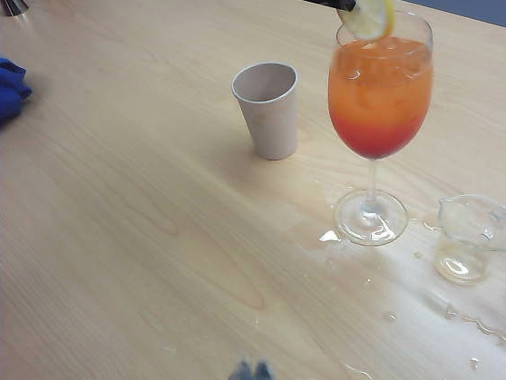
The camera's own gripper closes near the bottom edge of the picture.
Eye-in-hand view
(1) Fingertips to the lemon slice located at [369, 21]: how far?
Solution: ~27.1 centimetres
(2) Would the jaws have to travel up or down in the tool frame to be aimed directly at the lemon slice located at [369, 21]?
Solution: up
